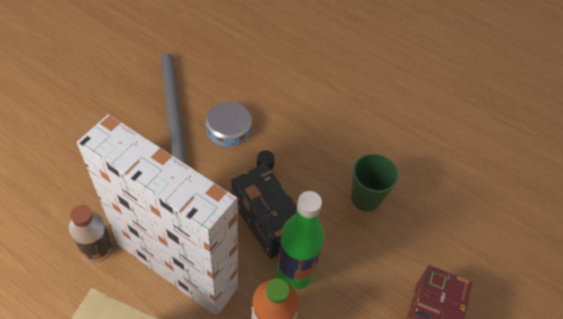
Query: please estimate depth for the bottle near column 90, row 234
(in mm)
Result: Approximately 849 mm
Query: Need the farther of pixel column 232, row 126 and pixel column 235, row 270 from the camera.
Result: Pixel column 232, row 126
Query: farther from camera: pixel column 56, row 61 or pixel column 434, row 279?
Result: Pixel column 56, row 61
Query: I'm checking: the cylinder near column 265, row 158 further than 600 mm from the camera?
Result: Yes
Query: What depth does the camera see pixel column 122, row 180 at (mm)?
Result: Approximately 696 mm
Query: Checking: how far is the bottle near column 90, row 234 from the cylinder near column 265, row 158 (mm)?
Result: Approximately 327 mm
Query: Work out how far pixel column 324, row 262 is from the camera's viewpoint. (in mm)
Result: Approximately 946 mm
